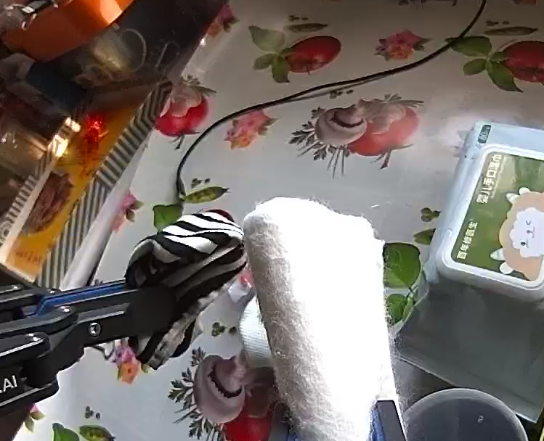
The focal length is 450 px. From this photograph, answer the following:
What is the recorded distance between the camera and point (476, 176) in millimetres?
238

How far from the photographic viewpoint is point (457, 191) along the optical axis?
24.3 centimetres

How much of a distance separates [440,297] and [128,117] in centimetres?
56.0

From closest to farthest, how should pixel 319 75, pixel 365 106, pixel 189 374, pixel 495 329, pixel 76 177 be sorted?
pixel 495 329
pixel 189 374
pixel 365 106
pixel 319 75
pixel 76 177

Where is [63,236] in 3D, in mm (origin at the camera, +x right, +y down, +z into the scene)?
(-257, 11, 510)

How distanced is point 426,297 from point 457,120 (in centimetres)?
19.1

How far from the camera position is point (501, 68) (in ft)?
1.18

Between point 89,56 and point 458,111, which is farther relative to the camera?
point 89,56

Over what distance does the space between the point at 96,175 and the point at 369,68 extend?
34.3 centimetres

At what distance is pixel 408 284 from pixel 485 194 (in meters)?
0.09

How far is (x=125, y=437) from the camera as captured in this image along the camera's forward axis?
13.44 inches

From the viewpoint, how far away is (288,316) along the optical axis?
106mm

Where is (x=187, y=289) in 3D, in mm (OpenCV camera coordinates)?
(-34, 27, 175)

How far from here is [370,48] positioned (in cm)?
45.8

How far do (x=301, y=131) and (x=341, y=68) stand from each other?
9.5 cm

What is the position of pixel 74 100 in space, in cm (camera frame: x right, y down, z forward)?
(-34.8, -22.1, 71.6)

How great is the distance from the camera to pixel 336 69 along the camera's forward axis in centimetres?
46.1

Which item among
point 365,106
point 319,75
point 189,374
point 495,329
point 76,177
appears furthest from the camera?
point 76,177

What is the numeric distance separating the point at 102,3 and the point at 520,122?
0.52 m

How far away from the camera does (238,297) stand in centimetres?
35.6

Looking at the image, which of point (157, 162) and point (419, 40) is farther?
point (157, 162)

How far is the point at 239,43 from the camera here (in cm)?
52.6
